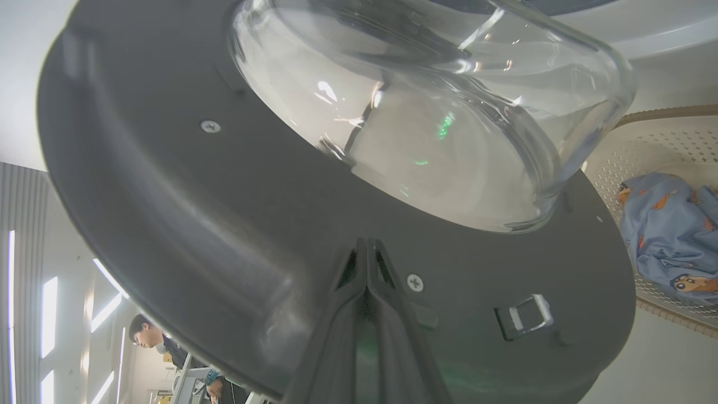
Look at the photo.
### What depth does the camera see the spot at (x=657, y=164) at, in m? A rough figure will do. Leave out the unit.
0.37

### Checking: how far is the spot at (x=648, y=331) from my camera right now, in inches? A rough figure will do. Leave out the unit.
15

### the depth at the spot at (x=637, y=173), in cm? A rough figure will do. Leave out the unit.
40

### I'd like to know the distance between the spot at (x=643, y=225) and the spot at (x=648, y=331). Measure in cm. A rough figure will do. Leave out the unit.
16

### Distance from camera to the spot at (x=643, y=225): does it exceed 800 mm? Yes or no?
no

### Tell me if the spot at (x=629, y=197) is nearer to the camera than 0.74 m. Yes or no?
yes

